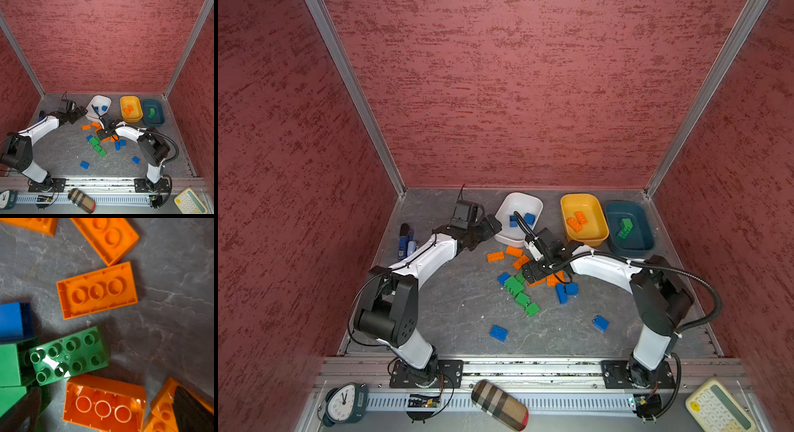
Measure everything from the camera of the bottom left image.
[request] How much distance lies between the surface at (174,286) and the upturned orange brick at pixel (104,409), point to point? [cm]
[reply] Somewhere around 11.2 cm.
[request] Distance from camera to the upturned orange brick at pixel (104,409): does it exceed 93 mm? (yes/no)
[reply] Yes
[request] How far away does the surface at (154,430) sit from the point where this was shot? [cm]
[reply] Looks like 12.7 cm.
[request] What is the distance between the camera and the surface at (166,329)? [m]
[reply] 0.129 m from the camera.
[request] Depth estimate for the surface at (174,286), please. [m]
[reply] I'd estimate 0.124 m.
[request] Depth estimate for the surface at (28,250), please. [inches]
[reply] Looks like 5.4 in.
